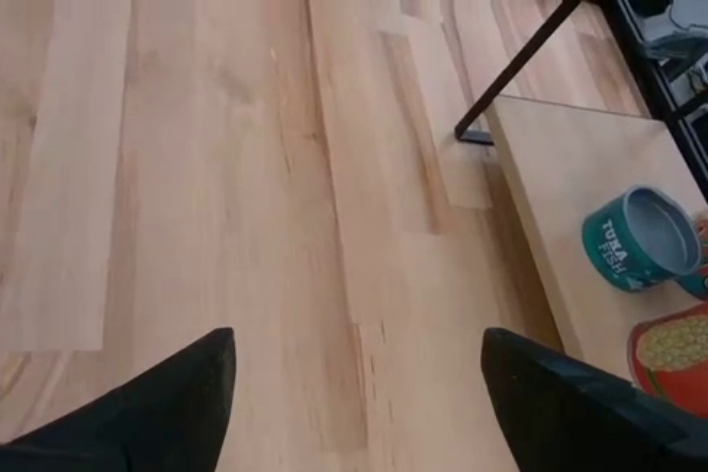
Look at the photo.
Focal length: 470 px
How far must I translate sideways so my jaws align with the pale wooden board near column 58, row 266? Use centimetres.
Left 15.1 centimetres

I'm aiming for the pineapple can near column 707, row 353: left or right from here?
Right

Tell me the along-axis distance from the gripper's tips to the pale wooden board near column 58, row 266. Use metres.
Roughly 0.137 metres

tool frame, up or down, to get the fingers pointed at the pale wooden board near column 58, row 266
Down

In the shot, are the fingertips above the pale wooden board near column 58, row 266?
No

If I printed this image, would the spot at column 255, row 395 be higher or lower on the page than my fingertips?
Lower

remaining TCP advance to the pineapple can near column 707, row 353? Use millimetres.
Roughly 121 millimetres

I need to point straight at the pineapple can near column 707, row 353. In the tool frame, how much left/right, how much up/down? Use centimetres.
Right 19.5 centimetres, down 7.6 centimetres

